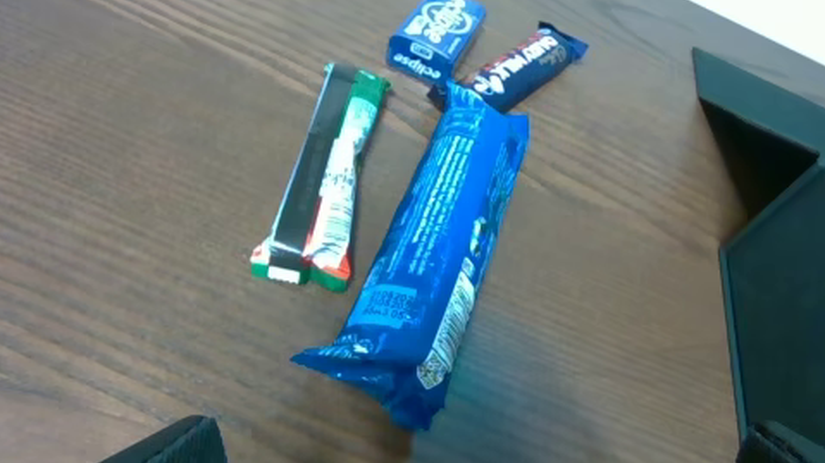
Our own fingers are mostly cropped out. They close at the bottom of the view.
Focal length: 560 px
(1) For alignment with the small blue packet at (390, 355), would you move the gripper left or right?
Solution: left
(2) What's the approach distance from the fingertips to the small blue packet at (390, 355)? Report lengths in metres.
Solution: approx. 0.081m
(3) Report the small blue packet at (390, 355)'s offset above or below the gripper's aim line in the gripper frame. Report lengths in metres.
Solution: 0.041m down
